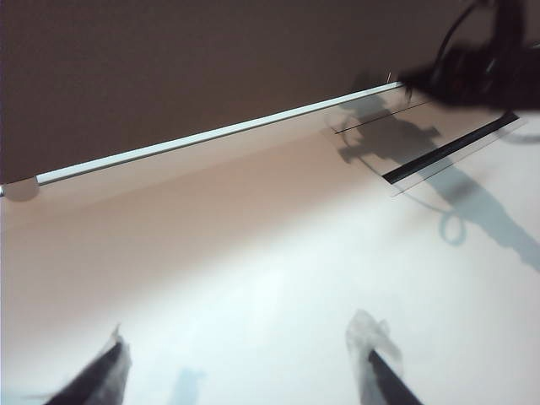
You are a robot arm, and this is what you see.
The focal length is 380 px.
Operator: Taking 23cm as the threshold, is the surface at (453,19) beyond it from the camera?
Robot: yep
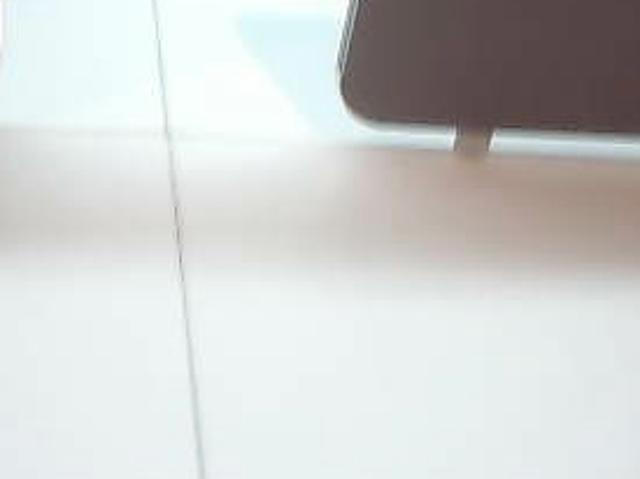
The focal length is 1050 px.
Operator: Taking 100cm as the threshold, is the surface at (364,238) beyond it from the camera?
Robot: nope
